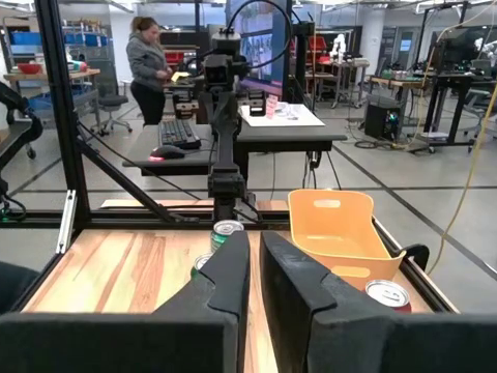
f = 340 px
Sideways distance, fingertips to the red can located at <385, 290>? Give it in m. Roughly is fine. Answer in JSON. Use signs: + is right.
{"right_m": 0.21}
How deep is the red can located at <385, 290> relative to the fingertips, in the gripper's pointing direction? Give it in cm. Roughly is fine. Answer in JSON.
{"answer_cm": 28}
